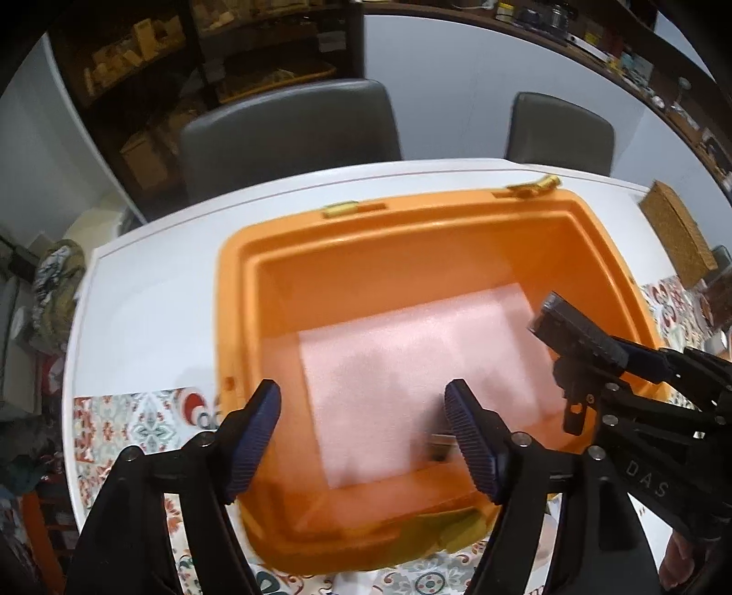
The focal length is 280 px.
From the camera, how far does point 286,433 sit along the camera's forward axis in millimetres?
156

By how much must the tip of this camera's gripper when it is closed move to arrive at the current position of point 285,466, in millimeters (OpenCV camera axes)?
(-43, 52, 5)

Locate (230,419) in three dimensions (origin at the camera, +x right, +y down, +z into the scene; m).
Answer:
(-0.045, 0.037, 0.083)

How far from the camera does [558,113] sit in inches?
14.02

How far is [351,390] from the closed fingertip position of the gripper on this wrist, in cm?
12.9

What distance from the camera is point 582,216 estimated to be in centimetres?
17.9

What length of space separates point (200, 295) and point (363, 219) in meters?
0.254

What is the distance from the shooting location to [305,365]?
26.3 cm

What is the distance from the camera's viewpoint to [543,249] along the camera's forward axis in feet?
0.764

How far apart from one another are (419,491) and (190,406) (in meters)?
0.246

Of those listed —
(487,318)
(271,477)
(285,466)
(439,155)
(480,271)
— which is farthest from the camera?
(439,155)

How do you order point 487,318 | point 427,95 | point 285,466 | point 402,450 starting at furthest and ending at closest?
1. point 427,95
2. point 487,318
3. point 402,450
4. point 285,466

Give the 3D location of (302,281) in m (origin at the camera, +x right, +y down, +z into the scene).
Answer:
(-0.044, -0.022, 0.200)

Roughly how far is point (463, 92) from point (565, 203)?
726mm

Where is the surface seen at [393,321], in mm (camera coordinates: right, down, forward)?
(31, 10, 280)

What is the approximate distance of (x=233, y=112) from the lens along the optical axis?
0.336 m

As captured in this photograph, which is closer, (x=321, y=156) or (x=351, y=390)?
(x=351, y=390)

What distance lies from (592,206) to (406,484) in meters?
0.577

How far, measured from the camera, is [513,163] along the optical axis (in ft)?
1.373

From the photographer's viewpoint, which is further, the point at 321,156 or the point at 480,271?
the point at 321,156

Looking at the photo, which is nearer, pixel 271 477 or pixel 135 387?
pixel 271 477

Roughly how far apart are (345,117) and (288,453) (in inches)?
18.58

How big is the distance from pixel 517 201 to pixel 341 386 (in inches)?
8.62

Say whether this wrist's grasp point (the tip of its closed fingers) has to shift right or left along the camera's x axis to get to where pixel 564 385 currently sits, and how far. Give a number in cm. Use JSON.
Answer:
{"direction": "right", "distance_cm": 11.4}

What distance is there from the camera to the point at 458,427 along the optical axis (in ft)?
0.321

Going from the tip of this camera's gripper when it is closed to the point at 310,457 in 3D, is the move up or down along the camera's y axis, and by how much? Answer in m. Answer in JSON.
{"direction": "down", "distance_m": 0.078}

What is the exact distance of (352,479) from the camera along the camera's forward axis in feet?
0.718
